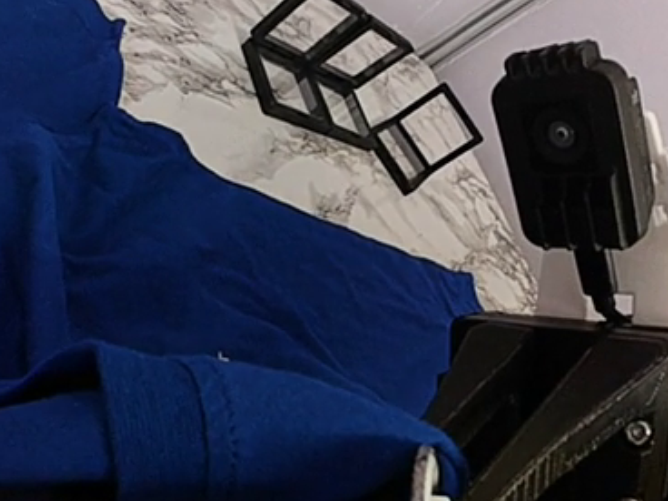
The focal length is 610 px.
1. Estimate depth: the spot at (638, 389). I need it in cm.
The z-distance from the camera to the spot at (638, 389) is 12.4 cm.
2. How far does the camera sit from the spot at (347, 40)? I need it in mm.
Looking through the camera, the spot at (347, 40) is about 482 mm away.
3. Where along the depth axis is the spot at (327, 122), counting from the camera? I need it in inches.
The camera sees the spot at (327, 122) at a depth of 18.9 in.
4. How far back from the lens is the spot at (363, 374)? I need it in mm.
The distance between the lens and the spot at (363, 374) is 364 mm.
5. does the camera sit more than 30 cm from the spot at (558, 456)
nope
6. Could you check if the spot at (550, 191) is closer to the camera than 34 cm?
yep
